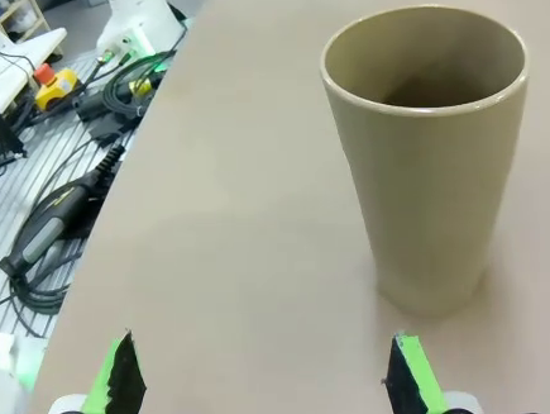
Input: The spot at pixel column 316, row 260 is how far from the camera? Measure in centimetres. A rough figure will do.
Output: roughly 31 centimeters
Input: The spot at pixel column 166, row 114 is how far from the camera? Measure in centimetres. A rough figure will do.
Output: roughly 49 centimeters
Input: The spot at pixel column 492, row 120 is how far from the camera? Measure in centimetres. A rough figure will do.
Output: roughly 15 centimeters
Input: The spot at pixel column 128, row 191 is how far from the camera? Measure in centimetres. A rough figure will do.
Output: roughly 42 centimeters
